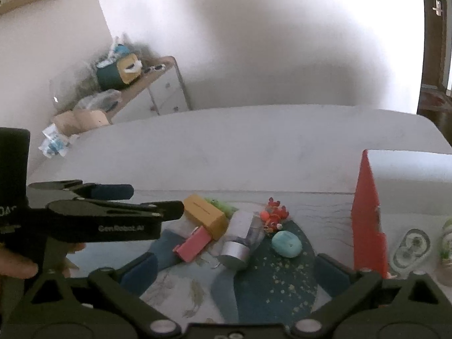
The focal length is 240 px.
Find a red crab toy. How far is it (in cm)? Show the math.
Position in the image: (275, 215)
Edges: (263, 210), (282, 223)
Size in pixels = sqrt((282 - 263)**2 + (223 - 210)**2) = 23 px
Actual size ~ 3.0 cm
Depth = focal length * actual size / size in pixels = 240 * 3.0 / 23 = 31.3 cm
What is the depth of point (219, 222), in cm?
30.3
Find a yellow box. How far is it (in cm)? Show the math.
Position in the image: (205, 215)
Edges: (198, 224), (213, 205)
Size in pixels = sqrt((213 - 198)**2 + (224 - 205)**2) = 24 px
Actual size ~ 3.1 cm
Depth = focal length * actual size / size in pixels = 240 * 3.1 / 24 = 31.0 cm
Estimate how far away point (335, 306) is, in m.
0.06
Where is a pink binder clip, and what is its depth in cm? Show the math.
Position in the image: (194, 243)
Edges: (179, 257), (207, 232)
Size in pixels = sqrt((207 - 179)**2 + (257 - 232)**2) = 38 px
Actual size ~ 4.8 cm
Depth = focal length * actual size / size in pixels = 240 * 4.8 / 38 = 30.3 cm
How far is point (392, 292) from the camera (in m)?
0.07
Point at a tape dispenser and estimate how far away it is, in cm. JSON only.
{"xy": [411, 248], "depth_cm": 22.6}
